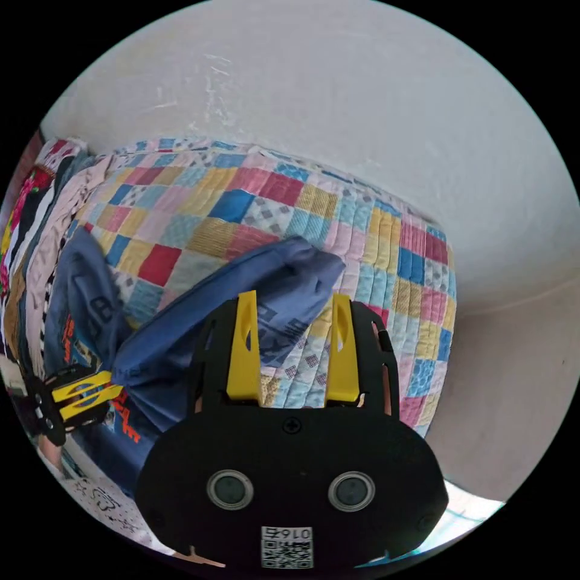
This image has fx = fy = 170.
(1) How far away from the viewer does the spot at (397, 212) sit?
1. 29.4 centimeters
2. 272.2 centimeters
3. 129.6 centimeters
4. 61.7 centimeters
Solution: 1
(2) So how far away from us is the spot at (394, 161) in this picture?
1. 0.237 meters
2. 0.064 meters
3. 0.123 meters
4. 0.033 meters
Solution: 1
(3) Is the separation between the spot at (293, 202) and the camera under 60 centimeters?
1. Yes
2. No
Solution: 1
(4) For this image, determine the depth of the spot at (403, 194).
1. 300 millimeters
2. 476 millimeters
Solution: 1
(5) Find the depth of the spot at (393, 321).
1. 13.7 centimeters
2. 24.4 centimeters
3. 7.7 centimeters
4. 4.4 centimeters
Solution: 2
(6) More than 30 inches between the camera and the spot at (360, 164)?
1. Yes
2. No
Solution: 2
